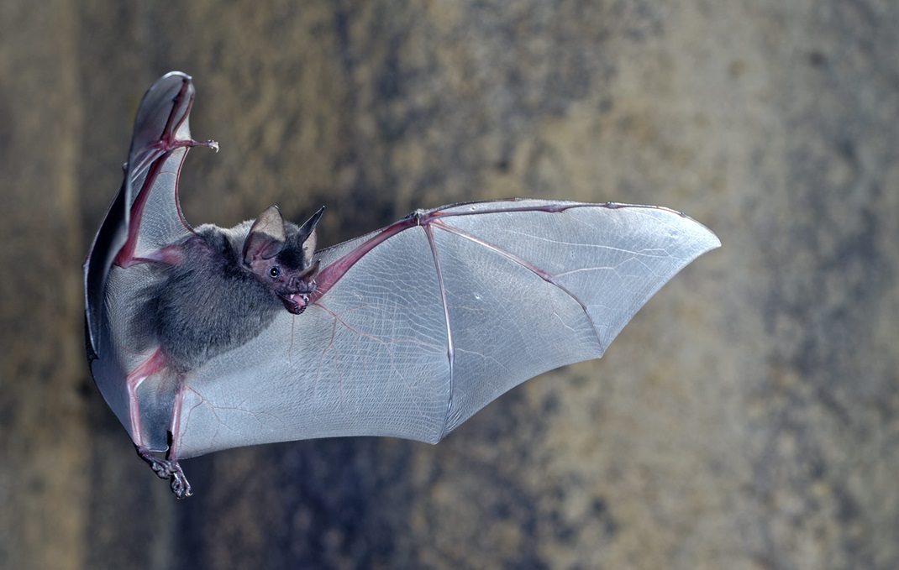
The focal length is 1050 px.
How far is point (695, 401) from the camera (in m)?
0.432
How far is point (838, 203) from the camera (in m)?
0.436
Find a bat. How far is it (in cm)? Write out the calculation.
Position in the image: (344, 306)
Edges: (88, 320), (717, 243)
Size in pixels = √((717 - 88)² + (320 - 243)²) = 634 px
True size ≈ 20.0 cm
Distance = focal length · true size / size in pixels = 1050 · 20.0 / 634 = 33.1 cm
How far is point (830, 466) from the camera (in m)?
0.433
